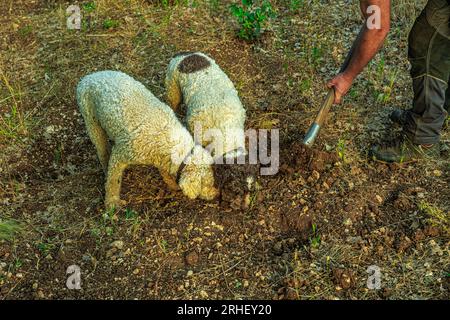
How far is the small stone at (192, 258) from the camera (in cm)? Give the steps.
Endpoints: (192, 250), (191, 265)
Physical span ≈ 10.9 cm
Span in pixels = √((192 - 191)² + (265 - 250)²) = 15 px
Focal length ≈ 520 px
Distance = focal length · physical span / span in pixels = 520 · 10.9 / 15 = 377.9 cm
